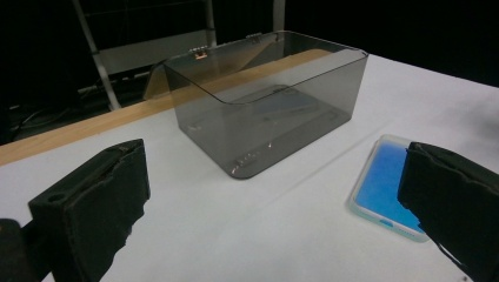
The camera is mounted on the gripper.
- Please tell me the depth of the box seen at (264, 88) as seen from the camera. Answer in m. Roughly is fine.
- The box seen at (264, 88) sits about 0.47 m away.
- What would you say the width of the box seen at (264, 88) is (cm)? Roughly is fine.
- Maybe 25 cm.
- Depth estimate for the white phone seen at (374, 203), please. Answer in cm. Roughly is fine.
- Looks like 26 cm.
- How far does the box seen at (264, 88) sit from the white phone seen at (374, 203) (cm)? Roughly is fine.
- 29 cm
